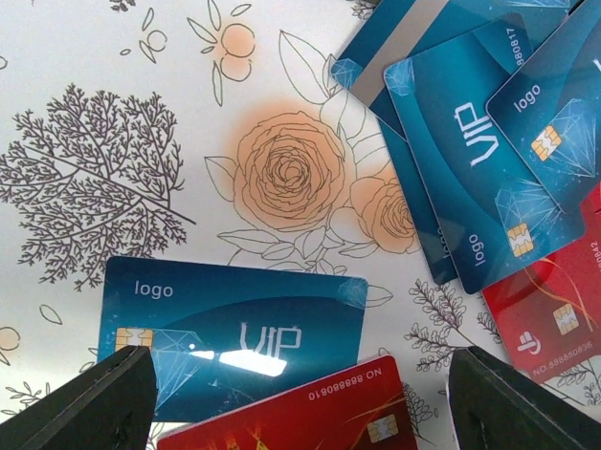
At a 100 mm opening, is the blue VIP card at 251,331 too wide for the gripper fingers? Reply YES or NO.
NO.

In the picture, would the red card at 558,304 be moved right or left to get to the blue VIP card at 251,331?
Left.

